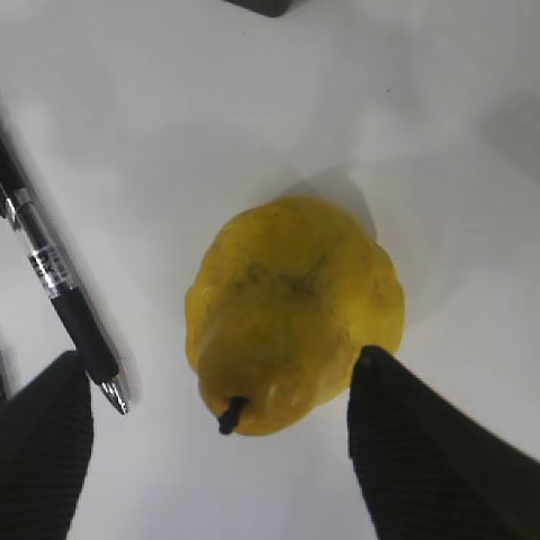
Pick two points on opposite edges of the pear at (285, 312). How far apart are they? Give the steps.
Actual size ≈ 6.3 cm
Edge pixels: (228, 223), (338, 394)
Size in pixels = sqrt((338 - 228)^2 + (394 - 223)^2) = 203 px
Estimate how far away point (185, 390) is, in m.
0.23
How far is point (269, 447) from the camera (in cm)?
22.5
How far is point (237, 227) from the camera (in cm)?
17.8
